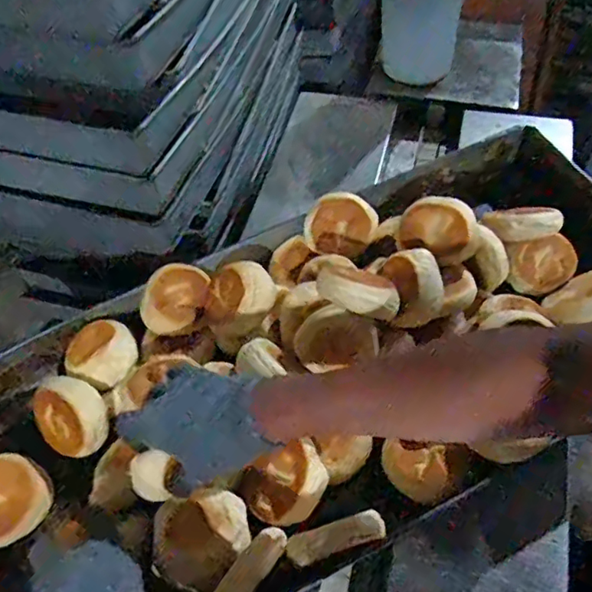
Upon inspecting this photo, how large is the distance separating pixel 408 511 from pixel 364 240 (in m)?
0.319

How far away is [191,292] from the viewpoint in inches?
27.26

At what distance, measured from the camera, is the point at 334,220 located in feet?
2.315

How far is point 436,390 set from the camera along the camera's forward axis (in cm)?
58.4

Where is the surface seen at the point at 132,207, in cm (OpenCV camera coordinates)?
(-21.1, -11.4, 75.0)

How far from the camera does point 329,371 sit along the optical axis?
59.4cm

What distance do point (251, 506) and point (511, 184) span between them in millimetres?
529

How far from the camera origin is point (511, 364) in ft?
1.917

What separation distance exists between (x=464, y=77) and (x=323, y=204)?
1.412 ft

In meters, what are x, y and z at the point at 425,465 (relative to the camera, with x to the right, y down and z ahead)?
(0.128, 0.168, 0.566)

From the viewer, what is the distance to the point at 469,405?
0.581 metres

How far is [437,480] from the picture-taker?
0.562 m

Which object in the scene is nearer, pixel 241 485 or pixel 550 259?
pixel 241 485

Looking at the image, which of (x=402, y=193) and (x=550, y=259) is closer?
(x=550, y=259)

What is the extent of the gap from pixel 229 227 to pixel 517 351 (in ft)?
1.538

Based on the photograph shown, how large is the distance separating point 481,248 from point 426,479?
10.45 inches

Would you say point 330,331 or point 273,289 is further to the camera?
point 273,289

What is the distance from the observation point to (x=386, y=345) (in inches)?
23.19

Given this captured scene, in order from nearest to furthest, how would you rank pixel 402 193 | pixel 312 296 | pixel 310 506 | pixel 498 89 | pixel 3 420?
pixel 310 506 → pixel 312 296 → pixel 3 420 → pixel 402 193 → pixel 498 89

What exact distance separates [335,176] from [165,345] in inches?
14.97

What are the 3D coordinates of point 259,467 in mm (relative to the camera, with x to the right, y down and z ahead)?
(-36, 169, 571)

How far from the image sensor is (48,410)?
651mm

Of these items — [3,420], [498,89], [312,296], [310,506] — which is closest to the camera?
[310,506]
